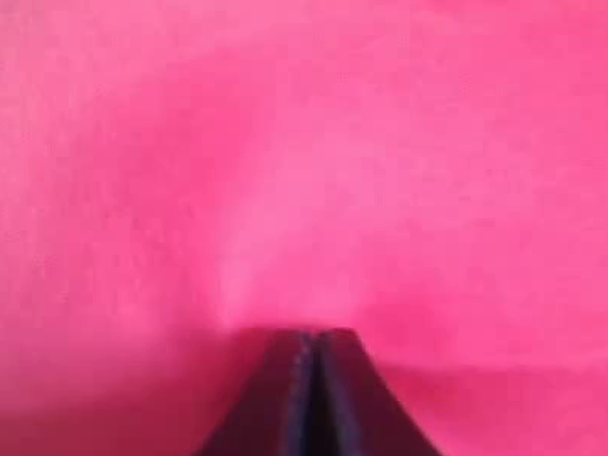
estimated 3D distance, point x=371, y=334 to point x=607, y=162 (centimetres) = 4.3
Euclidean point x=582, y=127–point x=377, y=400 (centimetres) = 5.0
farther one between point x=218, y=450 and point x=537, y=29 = point x=537, y=29
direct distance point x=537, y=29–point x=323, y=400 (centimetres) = 6.2
